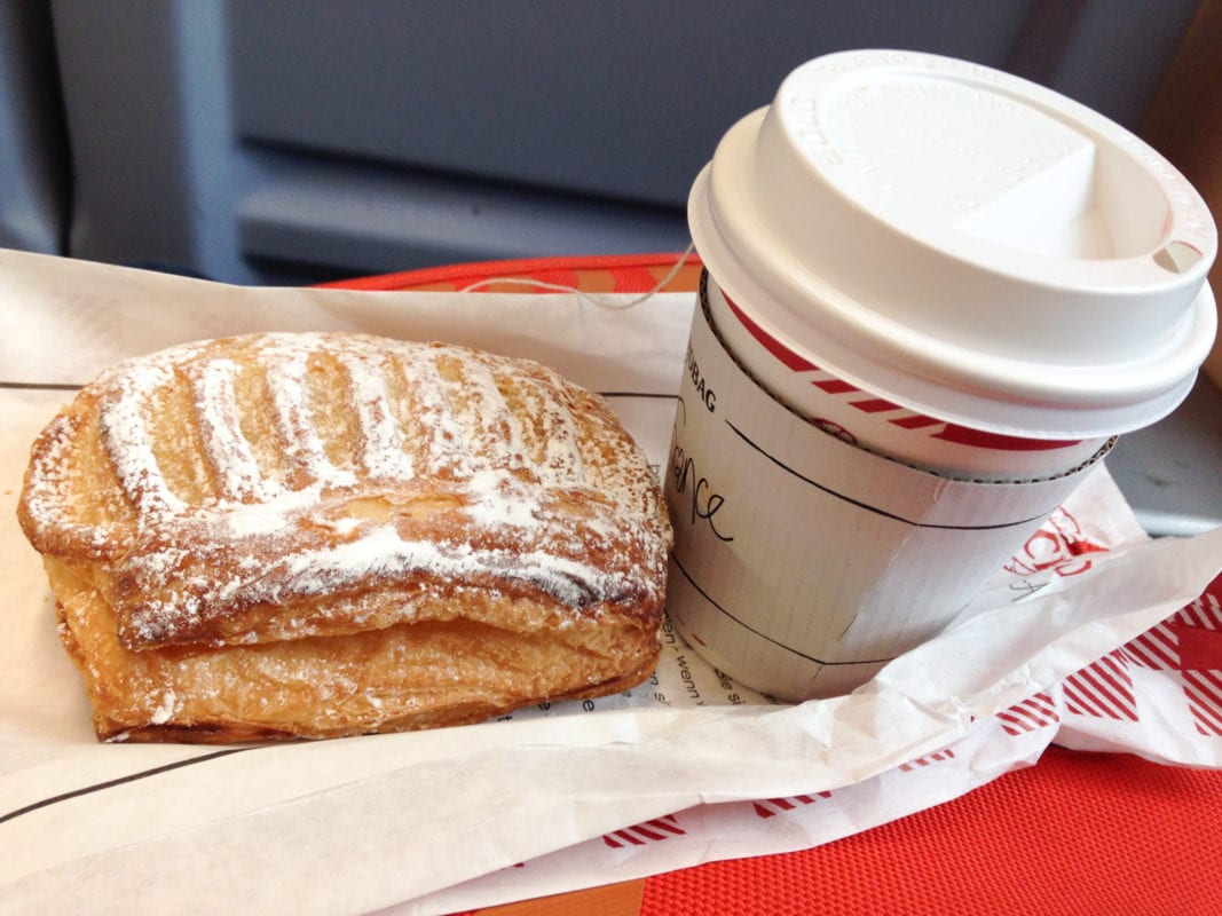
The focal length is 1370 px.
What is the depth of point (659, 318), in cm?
34.4
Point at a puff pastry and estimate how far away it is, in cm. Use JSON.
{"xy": [341, 541], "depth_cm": 25.2}
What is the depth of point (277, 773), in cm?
23.4
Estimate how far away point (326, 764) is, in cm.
23.6
